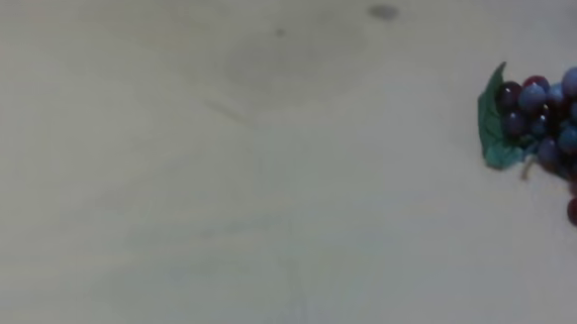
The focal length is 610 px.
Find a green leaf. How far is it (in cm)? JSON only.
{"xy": [501, 153], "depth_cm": 45.1}
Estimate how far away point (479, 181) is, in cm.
44.4
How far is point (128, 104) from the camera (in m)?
0.47
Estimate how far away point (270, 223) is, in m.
0.42
